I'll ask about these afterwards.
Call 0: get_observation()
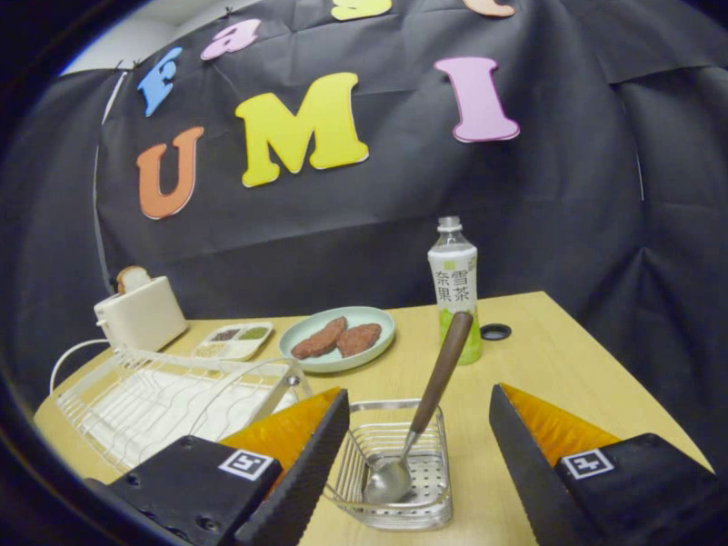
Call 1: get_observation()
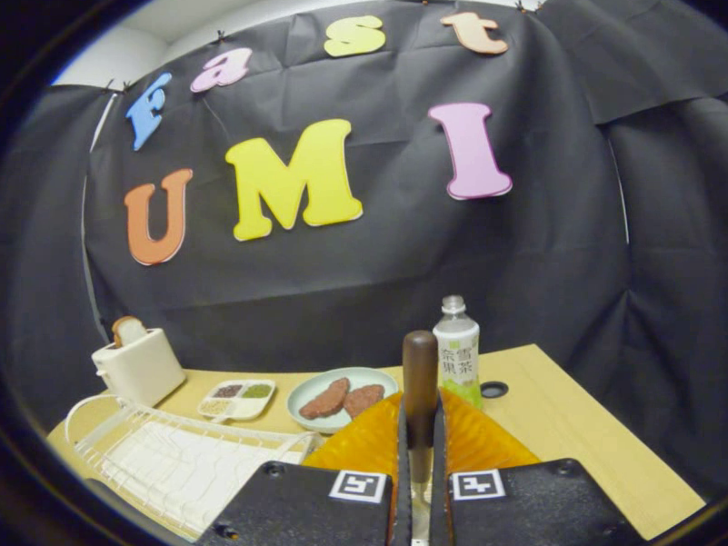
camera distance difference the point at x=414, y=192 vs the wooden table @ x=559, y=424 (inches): 14.3
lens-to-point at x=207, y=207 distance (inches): 27.8
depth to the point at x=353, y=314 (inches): 27.3
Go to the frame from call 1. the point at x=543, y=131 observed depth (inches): 22.8
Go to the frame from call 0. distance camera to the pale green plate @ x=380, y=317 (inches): 20.7
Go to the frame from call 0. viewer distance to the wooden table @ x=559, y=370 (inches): 11.3
